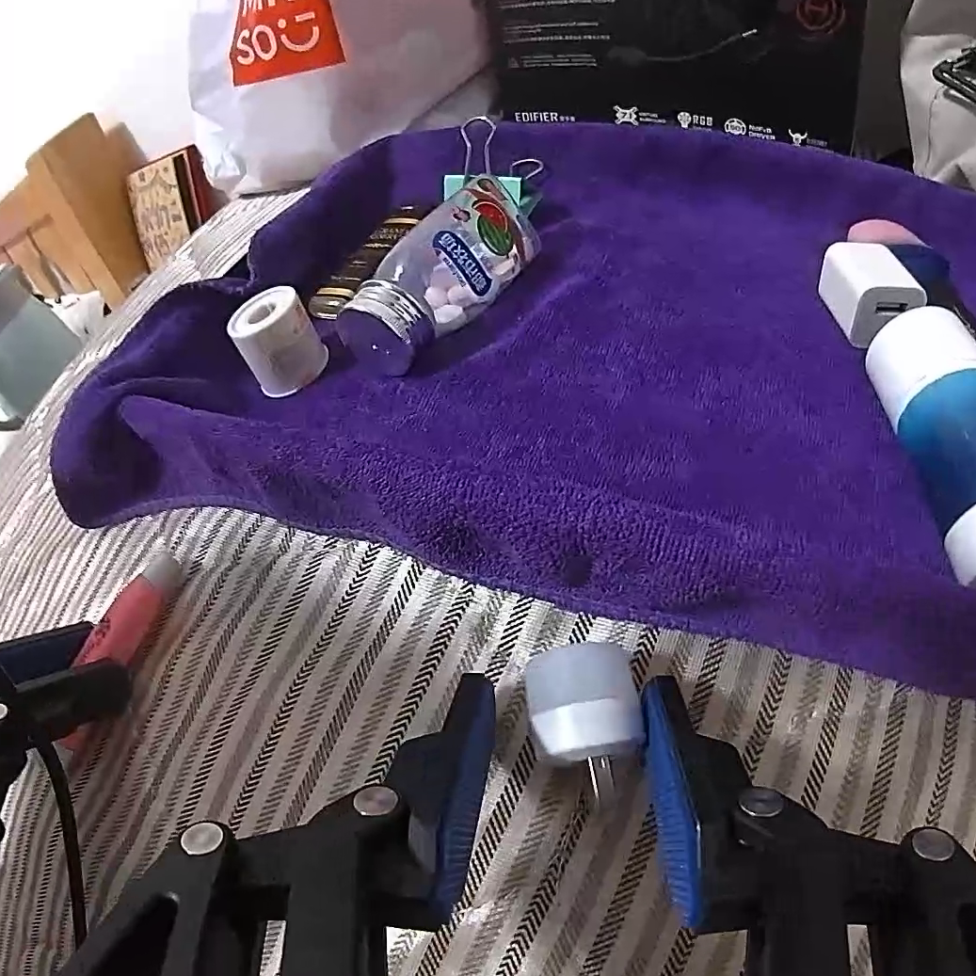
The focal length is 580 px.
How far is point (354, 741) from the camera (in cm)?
12.9
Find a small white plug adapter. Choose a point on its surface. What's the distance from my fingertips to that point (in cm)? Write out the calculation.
Where the fingertips would meet: at (572, 702), depth ≈ 12.9 cm
Small white plug adapter: at (583, 696), depth ≈ 10.8 cm
Forward = object depth - fingertip depth = 10.8 - 12.9 = -2.1 cm
Right of the fingertips ≈ 0.2 cm
Down from the fingertips ≈ -0.7 cm
Straight-line distance = sqrt(forward^2 + right^2 + down^2) = sqrt((-2.1)^2 + 0.2^2 + (-0.7)^2) = 2.2 cm
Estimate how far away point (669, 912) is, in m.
0.102
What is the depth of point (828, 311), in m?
0.181
